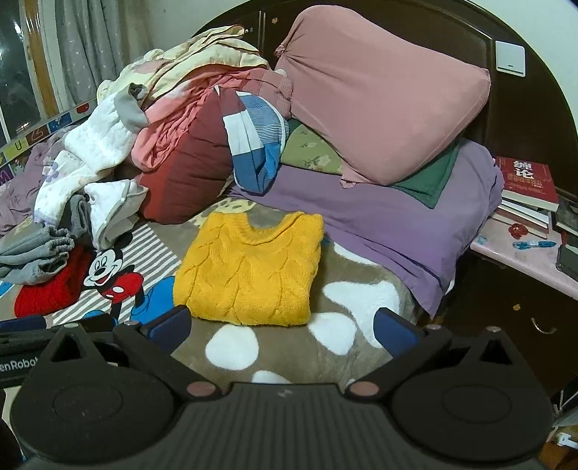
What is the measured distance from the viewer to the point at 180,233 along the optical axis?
1.754 ft

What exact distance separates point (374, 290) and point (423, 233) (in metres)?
0.12

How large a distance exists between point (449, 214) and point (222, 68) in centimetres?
61.1

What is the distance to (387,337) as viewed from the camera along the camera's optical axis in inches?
4.12

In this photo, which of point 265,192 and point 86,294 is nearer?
point 86,294

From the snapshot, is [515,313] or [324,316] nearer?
[324,316]

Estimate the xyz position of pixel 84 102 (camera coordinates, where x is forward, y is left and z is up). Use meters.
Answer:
(1.249, 1.280, 0.848)

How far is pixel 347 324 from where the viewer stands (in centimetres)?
31.5

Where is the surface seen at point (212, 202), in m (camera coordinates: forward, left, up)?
(0.589, 0.167, 0.071)

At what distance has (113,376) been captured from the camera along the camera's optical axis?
5.1 cm

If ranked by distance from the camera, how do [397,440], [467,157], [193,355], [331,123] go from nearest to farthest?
[397,440] → [193,355] → [467,157] → [331,123]

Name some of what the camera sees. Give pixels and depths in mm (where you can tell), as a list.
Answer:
- pink pillow (379, 95): 458 mm
- cartoon-mouse blanket (308, 360): 283 mm
- folded red knit (47, 293): 360 mm
- yellow cable-knit sweater (249, 271)
- purple pillow (379, 218): 425 mm
- grey garment (32, 256)

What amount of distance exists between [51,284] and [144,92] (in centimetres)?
44.4

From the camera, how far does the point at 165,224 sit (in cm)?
56.9

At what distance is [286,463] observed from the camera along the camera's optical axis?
3.5 cm

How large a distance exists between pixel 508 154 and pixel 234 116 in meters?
0.62

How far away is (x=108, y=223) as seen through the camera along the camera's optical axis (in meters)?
0.49

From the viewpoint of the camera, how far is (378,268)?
0.38 metres
